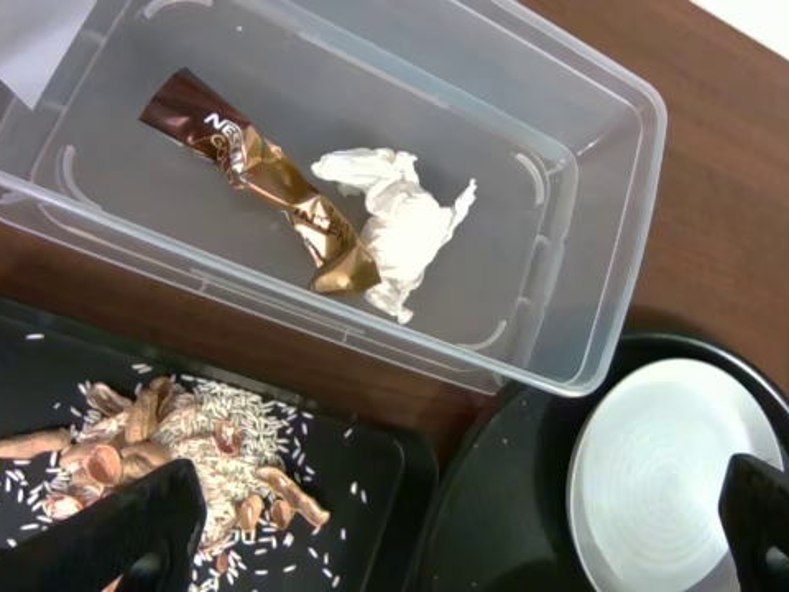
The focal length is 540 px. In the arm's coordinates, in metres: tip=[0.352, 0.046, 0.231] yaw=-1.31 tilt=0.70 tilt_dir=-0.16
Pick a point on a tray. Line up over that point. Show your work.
Tray: pixel (10, 375)
Going straight down, the gripper lands at: (331, 417)
Error right in the picture ~ -0.160 m
Error up in the picture ~ 0.022 m
Picture right, in the arm's axes = (cos(yaw), sin(yaw)) = (cos(-1.31), sin(-1.31)) = (0.258, -0.966)
Picture up, in the arm's axes = (-sin(yaw), cos(yaw)) = (0.966, 0.258)
Move = error right * picture right + error up * picture up = -0.160 * (0.258, -0.966) + 0.022 * (0.966, 0.258) = (-0.020, 0.160) m
Goal = tip + move = (0.352, 0.046) + (-0.020, 0.160) = (0.332, 0.206) m
Distance to move = sqrt((-0.020)**2 + 0.160**2) = 0.161 m
Lined up already (within 0.02 m)? 0.161 >= 0.02, so no
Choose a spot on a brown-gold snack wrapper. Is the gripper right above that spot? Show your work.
Brown-gold snack wrapper: pixel (189, 114)
Going straight down, the gripper lands at: (331, 417)
Error right in the picture ~ -0.086 m
Error up in the picture ~ 0.156 m
Picture right, in the arm's axes = (cos(yaw), sin(yaw)) = (cos(-1.31), sin(-1.31)) = (0.258, -0.966)
Picture up, in the arm's axes = (-sin(yaw), cos(yaw)) = (0.966, 0.258)
Move = error right * picture right + error up * picture up = -0.086 * (0.258, -0.966) + 0.156 * (0.966, 0.258) = (0.129, 0.123) m
Goal = tip + move = (0.352, 0.046) + (0.129, 0.123) = (0.481, 0.169) m
Distance to move = sqrt(0.129**2 + 0.123**2) = 0.178 m
Lined up (within 0.02 m)? 0.178 >= 0.02, so no
